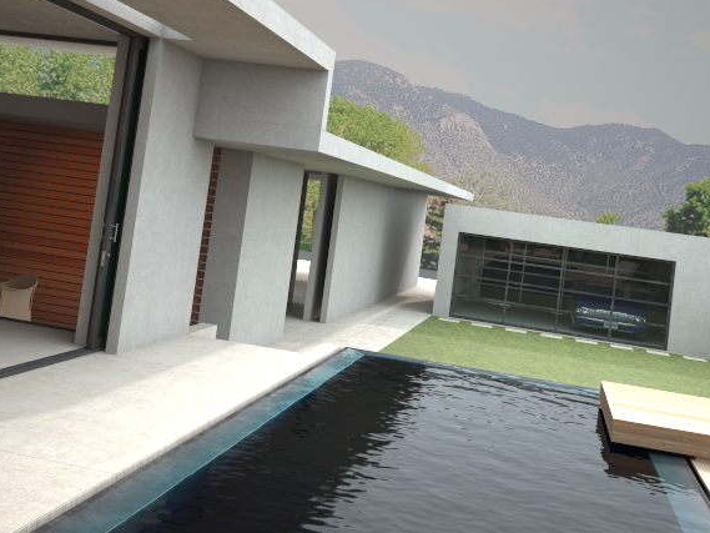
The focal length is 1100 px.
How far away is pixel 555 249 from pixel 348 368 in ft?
51.8

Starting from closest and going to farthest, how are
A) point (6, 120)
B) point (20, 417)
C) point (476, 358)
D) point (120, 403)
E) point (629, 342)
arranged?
1. point (20, 417)
2. point (120, 403)
3. point (6, 120)
4. point (476, 358)
5. point (629, 342)

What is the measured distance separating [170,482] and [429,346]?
14.4 m

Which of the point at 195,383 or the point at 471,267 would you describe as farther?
the point at 471,267

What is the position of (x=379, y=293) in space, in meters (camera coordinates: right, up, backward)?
(0.63, -0.68, -29.30)

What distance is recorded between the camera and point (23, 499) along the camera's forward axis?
6.20m

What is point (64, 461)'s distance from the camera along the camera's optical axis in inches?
279

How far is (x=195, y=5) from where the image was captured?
8.76 m

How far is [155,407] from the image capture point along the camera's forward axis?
29.8ft

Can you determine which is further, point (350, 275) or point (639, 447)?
point (350, 275)

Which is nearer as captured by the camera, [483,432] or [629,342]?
[483,432]

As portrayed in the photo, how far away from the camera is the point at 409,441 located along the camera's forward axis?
9.30 meters

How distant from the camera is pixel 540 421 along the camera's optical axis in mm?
11140

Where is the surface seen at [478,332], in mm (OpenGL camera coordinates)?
(2724, -1423, -25298)

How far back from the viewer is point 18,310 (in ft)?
47.7

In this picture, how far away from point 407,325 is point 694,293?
7.29 m

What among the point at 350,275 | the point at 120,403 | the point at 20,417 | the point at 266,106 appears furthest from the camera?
the point at 350,275

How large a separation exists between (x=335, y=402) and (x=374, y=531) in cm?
384

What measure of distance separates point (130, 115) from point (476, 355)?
11138mm

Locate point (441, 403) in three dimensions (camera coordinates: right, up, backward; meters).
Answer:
(0.84, -1.33, -11.31)

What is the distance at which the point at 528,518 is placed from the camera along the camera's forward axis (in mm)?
7501

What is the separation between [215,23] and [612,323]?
19.6 m

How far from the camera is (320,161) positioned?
52.2 ft
